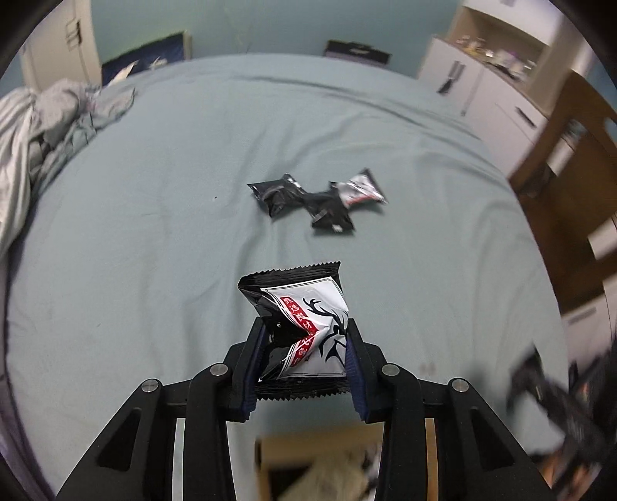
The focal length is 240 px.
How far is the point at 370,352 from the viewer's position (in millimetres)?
90

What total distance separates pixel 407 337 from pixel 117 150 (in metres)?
0.573

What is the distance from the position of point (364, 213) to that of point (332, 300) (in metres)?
0.227

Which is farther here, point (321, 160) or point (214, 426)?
point (321, 160)

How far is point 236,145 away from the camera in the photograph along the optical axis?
1.106 ft

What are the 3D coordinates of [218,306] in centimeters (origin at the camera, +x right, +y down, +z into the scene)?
(-9.1, 4.5, 23.3)

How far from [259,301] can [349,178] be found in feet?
0.921

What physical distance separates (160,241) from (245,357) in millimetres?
237

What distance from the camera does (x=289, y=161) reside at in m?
0.334

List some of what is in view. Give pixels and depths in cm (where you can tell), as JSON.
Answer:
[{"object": "crumpled grey blanket", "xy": [42, 123]}, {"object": "wooden chair", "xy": [571, 162]}, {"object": "black-and-white snack packet", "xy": [305, 328], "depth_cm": 10.3}, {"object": "blue-green bedsheet", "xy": [154, 231], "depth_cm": 25.6}]

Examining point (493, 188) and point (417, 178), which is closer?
point (417, 178)

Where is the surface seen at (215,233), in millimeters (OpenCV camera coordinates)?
(-107, -35, 267)

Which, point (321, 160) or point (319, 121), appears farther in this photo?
point (319, 121)

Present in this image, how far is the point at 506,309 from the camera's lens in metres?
0.285

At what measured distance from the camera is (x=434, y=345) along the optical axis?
9.90 inches

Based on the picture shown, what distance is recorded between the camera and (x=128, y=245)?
24.3cm

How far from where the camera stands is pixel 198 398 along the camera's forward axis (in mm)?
61

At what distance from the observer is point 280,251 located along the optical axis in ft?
0.890
